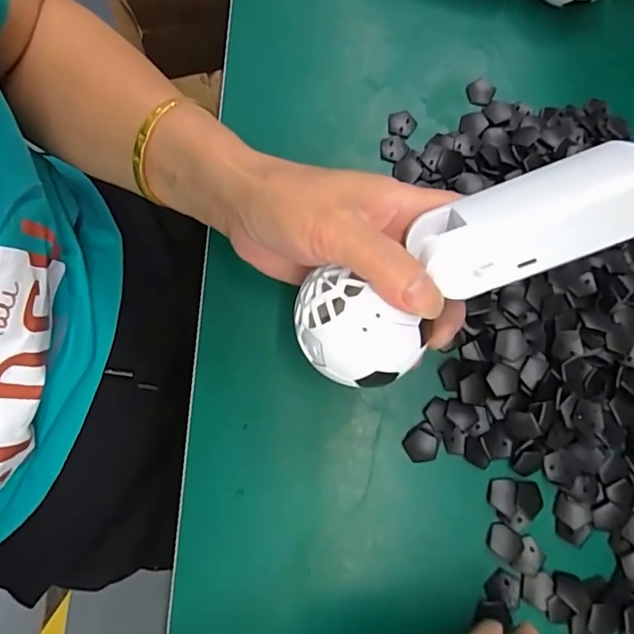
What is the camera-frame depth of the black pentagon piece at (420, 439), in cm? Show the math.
Opposite edges: (412, 427), (432, 460)
Physical size across the view ~ 2.2 cm
Apparent size = sqrt((432 - 412)**2 + (460 - 427)**2) = 39 px
Focal length ~ 480 px
Distance from the camera = focal length * physical size / apparent size = 480 * 2.2 / 39 = 27.1 cm
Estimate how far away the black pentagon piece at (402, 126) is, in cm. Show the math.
Opposite edges: (387, 124), (417, 124)
Physical size across the view ~ 2.0 cm
Apparent size = 417 - 387 = 30 px
Distance from the camera = focal length * physical size / apparent size = 480 * 2.0 / 30 = 32.0 cm
